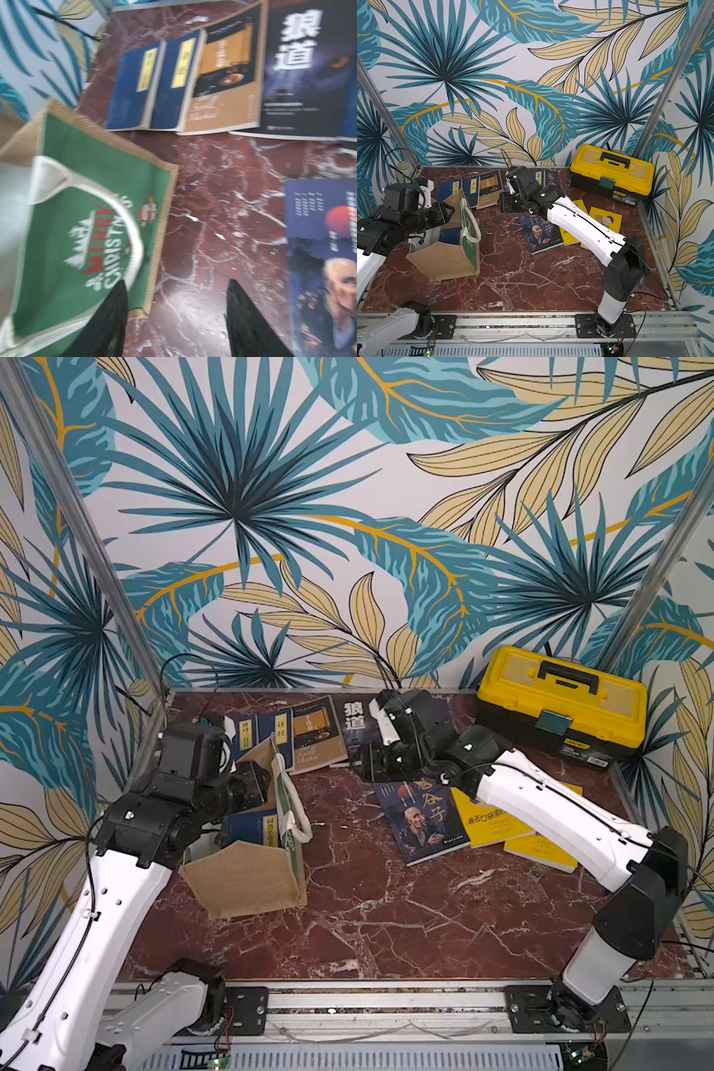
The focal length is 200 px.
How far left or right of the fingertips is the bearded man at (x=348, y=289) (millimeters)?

203 right

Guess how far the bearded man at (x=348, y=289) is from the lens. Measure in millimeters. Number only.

236

